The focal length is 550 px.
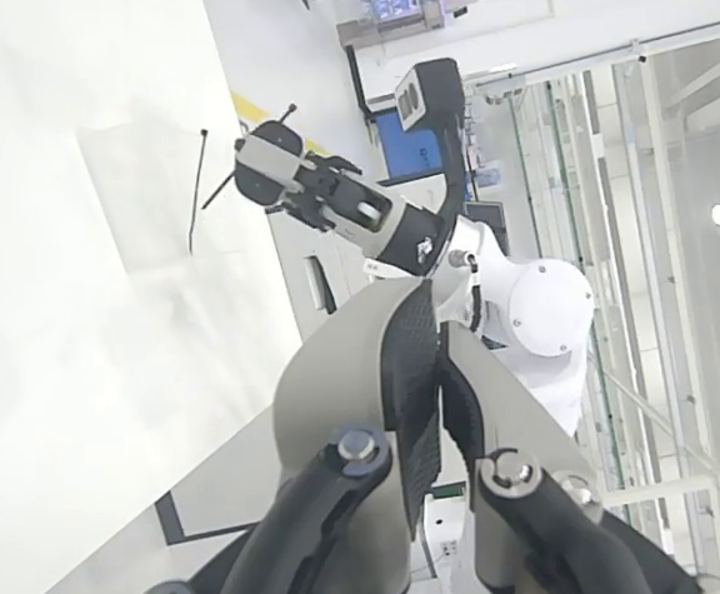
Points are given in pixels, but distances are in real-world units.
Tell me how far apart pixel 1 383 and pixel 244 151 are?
0.19m

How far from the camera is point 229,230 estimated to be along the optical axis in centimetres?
52.8

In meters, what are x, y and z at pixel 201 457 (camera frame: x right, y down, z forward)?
(-0.106, 0.112, 0.409)

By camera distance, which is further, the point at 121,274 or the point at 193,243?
the point at 193,243

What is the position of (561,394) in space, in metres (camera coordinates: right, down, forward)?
(0.154, 0.072, 0.397)

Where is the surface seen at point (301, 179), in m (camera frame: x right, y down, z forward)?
(-0.034, -0.079, 0.376)

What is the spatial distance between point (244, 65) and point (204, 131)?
1.69 metres

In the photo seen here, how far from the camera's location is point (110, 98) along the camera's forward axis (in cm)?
41.8

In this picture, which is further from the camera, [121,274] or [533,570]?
[121,274]

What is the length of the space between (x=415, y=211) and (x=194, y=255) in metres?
0.19

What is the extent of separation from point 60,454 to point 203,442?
4.62 inches

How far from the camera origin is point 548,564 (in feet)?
0.24

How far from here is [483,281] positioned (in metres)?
0.40

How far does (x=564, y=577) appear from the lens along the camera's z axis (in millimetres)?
70

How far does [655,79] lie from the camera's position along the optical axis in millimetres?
3713

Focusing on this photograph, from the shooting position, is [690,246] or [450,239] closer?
[450,239]

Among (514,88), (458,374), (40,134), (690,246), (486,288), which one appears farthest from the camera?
(690,246)

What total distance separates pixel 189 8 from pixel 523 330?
45.2cm

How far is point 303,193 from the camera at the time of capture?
379mm

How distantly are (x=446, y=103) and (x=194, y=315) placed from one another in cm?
24.7

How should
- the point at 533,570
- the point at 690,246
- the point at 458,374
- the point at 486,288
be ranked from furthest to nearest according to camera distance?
the point at 690,246, the point at 486,288, the point at 458,374, the point at 533,570

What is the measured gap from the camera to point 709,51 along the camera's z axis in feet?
11.08

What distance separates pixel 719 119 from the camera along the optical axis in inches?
138.55
